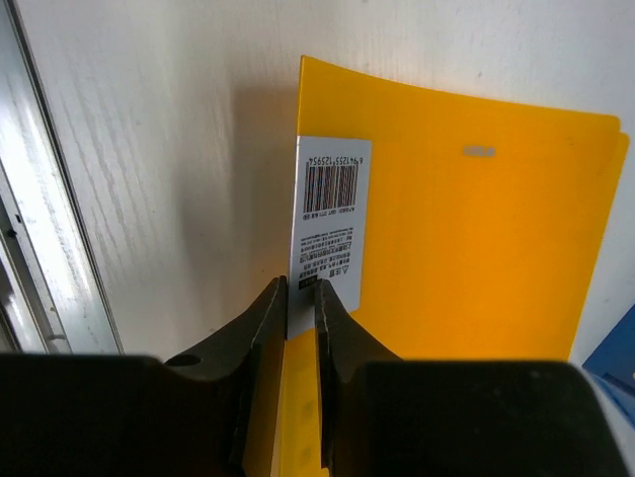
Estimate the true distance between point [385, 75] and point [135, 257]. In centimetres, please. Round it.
About 14 cm

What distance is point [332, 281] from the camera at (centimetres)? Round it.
About 16 cm

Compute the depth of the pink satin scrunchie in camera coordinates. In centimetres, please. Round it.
This photo doesn't show any pink satin scrunchie.

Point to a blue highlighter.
I can't answer that: there isn't a blue highlighter in the photo.

